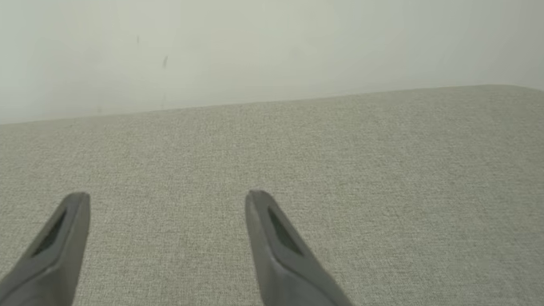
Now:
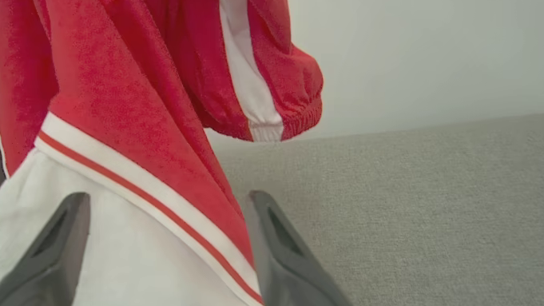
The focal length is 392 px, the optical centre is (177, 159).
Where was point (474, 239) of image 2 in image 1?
[378, 211]
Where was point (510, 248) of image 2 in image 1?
[413, 220]
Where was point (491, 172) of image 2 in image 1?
[401, 142]
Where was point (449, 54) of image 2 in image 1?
[370, 23]
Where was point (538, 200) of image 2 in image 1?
[443, 172]
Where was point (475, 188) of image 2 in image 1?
[384, 158]
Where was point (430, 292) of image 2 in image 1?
[330, 267]
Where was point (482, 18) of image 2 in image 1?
out of view
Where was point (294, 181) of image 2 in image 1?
[203, 147]
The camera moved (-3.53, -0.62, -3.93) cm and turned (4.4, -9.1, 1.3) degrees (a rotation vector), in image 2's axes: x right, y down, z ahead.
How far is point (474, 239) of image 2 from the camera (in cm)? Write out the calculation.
Same point in image 1: (378, 211)
Lens distortion: too large to triangulate
Depth by eye ≈ 27.6 cm
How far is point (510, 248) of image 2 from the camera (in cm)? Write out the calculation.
Same point in image 1: (413, 220)
Lens distortion: too large to triangulate
Depth by eye ≈ 26.3 cm
